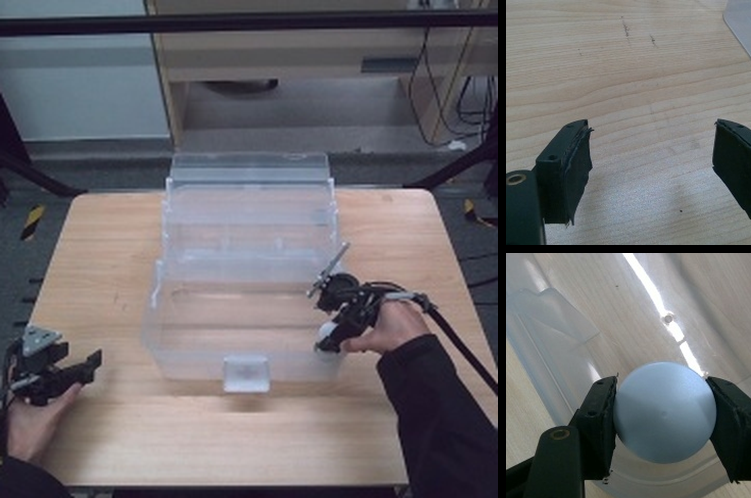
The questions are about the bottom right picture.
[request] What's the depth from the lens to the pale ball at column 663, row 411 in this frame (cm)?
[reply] 8.3 centimetres
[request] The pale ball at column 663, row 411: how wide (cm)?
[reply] 3.8 centimetres
